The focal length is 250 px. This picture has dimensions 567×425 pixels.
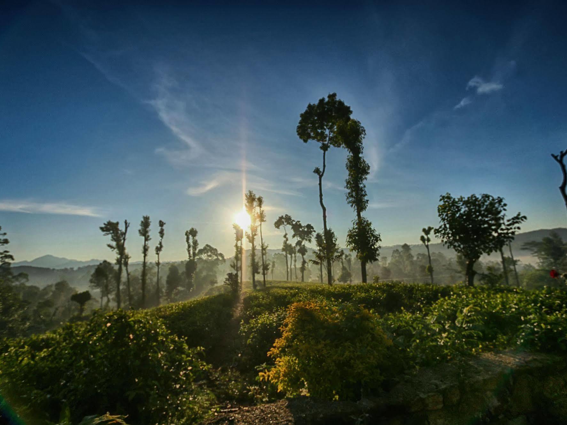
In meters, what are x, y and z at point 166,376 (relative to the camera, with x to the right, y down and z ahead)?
(-1.85, 2.63, 4.03)

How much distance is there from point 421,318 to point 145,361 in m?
5.60

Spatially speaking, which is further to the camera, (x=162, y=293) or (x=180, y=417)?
(x=162, y=293)

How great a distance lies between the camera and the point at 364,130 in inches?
827

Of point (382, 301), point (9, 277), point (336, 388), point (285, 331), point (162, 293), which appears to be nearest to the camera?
point (336, 388)

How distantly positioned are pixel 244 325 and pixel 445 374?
8974mm

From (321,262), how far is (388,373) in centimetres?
2223

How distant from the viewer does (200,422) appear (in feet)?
11.2

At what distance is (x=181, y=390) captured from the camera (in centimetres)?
405

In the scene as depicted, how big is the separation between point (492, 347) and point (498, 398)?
125cm

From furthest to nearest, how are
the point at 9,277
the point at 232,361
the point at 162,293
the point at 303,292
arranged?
the point at 162,293
the point at 9,277
the point at 303,292
the point at 232,361

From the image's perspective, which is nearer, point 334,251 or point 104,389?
point 104,389

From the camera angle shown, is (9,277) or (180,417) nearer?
(180,417)

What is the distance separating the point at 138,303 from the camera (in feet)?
181

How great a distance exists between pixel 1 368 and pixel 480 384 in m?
6.42

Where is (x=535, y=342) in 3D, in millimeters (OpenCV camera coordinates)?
(4325, 2231, 4058)

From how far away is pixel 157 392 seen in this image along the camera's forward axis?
3762 millimetres

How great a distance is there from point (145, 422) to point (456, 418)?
420 cm

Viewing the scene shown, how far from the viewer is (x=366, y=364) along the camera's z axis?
3.36 m

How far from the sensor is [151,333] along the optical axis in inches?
165

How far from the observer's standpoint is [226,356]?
30.7 feet

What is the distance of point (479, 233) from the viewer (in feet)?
40.2

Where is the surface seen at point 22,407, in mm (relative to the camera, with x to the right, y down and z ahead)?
(-3081, 2321, 3073)
